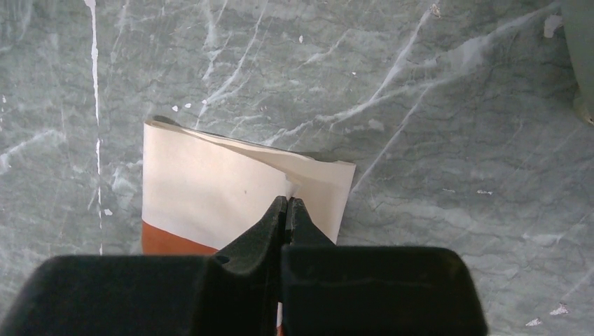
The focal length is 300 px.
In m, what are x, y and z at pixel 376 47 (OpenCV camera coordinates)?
(0.038, -0.061, 0.156)

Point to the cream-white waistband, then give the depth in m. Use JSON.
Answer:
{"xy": [203, 189], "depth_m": 0.213}

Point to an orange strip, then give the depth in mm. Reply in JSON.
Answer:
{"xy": [164, 242], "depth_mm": 239}

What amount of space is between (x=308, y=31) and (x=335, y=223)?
0.371 feet

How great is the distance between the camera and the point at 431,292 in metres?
0.032

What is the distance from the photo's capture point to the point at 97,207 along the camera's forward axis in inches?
10.14

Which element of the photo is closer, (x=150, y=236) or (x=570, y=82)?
(x=570, y=82)

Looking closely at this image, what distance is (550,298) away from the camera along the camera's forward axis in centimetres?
16.5

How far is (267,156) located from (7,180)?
0.276 meters

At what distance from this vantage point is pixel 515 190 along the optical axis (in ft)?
0.509

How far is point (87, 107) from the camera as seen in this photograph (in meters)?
0.228

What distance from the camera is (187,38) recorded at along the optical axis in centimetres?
18.6

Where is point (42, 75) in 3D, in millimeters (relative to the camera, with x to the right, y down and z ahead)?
(-201, -70, 233)

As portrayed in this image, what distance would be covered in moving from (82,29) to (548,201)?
30.5 cm

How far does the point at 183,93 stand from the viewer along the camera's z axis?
7.81 inches

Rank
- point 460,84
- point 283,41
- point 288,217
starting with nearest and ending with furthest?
point 288,217 < point 460,84 < point 283,41

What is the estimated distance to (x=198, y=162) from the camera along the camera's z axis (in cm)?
20.8

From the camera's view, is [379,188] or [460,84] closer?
[460,84]
